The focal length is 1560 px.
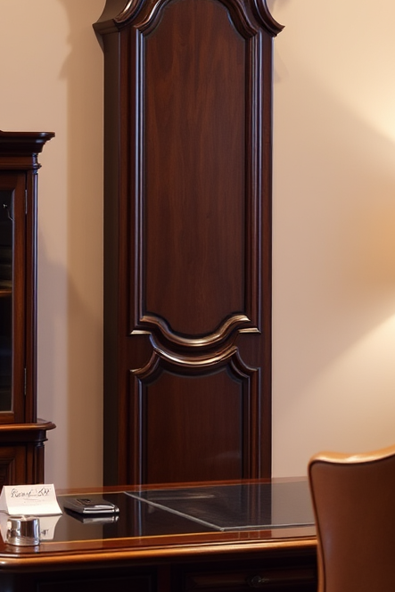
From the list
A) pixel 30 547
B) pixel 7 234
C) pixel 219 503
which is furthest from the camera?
pixel 7 234

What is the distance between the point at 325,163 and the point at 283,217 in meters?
0.24

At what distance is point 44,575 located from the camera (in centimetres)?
305

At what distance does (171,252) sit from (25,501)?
164cm

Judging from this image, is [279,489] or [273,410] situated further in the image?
[273,410]

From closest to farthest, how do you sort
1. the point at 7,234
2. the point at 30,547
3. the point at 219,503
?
the point at 30,547 → the point at 219,503 → the point at 7,234

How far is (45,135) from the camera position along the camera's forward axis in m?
4.50

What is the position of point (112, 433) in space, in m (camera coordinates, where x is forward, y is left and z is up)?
(4.88, 0.26, -0.42)

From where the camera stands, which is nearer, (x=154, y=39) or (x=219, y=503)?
(x=219, y=503)

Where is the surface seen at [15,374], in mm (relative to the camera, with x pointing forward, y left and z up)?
(4542, 524, -224)

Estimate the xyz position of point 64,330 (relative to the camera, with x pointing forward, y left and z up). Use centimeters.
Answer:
(493, 42, -11)

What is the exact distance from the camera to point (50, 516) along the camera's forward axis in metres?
3.40

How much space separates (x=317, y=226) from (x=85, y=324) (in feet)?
2.85

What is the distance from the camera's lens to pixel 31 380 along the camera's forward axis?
14.9 feet

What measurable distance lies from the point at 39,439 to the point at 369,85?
1694mm

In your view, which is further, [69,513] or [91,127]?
[91,127]

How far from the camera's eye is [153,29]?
4.83 m

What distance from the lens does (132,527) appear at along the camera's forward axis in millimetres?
3301

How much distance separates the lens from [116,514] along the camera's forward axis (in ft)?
11.2

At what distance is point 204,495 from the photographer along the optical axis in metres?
3.77

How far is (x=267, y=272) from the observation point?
5.03 m

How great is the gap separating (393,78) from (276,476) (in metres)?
1.41

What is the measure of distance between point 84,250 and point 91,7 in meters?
0.77
